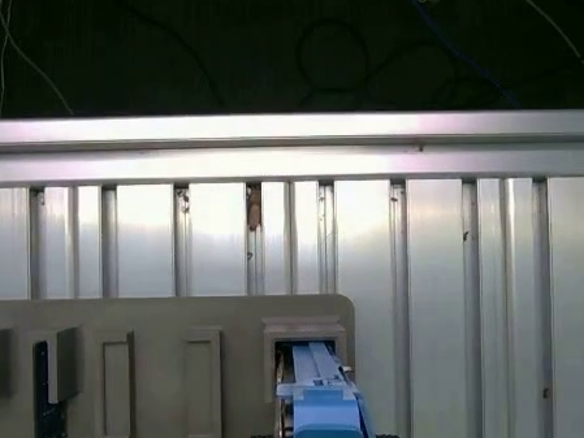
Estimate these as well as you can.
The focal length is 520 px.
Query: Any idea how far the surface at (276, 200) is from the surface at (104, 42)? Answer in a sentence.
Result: The distance separating the surface at (276, 200) and the surface at (104, 42) is roughly 1013 mm.
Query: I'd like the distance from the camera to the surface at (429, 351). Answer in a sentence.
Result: Along the camera's viewing axis, the surface at (429, 351) is 278 mm out.
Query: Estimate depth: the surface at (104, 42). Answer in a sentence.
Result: As far as I can tell, the surface at (104, 42) is 1141 mm from the camera.
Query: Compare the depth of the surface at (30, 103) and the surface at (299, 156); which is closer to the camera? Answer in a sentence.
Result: Checking the surface at (30, 103) against the surface at (299, 156), the one with less depth is the surface at (299, 156).
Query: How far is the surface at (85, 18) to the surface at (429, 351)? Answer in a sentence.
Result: From the surface at (85, 18) to the surface at (429, 351) it is 1132 mm.
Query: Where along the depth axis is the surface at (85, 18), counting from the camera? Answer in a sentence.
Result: The distance between the lens and the surface at (85, 18) is 1145 mm.
